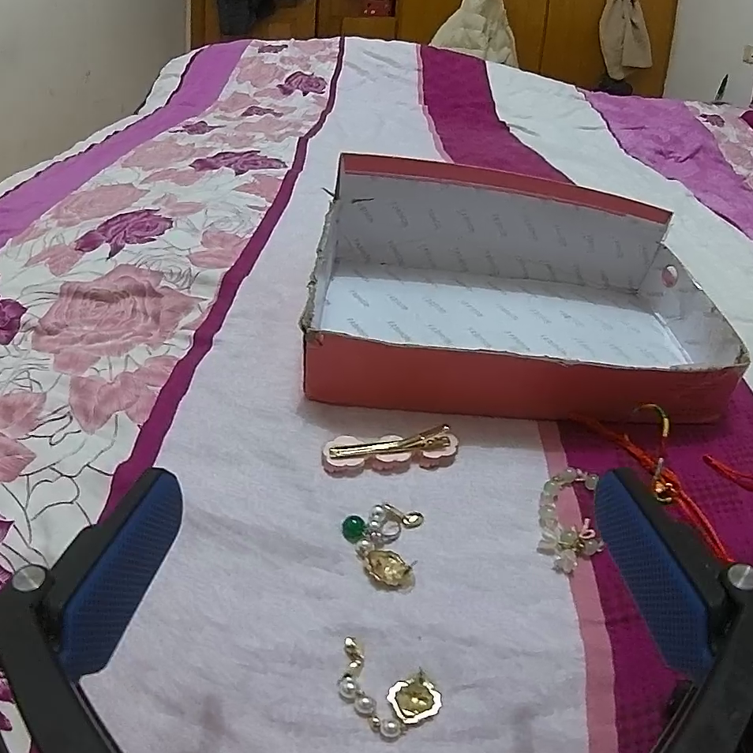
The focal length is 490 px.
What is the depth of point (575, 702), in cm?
13.3
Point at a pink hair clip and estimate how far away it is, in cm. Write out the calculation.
Pixel: (392, 450)
Endpoints: (322, 458), (457, 444)
Span in the image = √((457 − 322)² + (458 − 444)²) = 136 px
Actual span ≈ 6.7 cm
Depth = focal length × actual span / span in the image = 490 × 6.7 / 136 = 24.1 cm
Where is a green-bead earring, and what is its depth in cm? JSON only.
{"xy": [380, 543], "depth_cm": 19.0}
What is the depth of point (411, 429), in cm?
24.4
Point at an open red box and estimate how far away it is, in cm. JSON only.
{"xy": [518, 381], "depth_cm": 23.7}
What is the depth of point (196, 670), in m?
0.136
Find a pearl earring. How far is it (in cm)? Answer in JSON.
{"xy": [392, 693], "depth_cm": 13.9}
